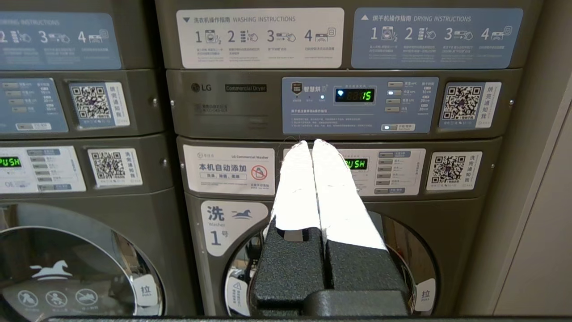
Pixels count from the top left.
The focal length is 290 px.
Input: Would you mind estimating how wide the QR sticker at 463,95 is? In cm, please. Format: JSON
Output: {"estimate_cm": 6.5}
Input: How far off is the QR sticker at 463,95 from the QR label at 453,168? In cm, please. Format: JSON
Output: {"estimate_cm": 14.9}
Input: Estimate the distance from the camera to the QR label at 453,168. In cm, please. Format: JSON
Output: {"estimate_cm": 59.4}
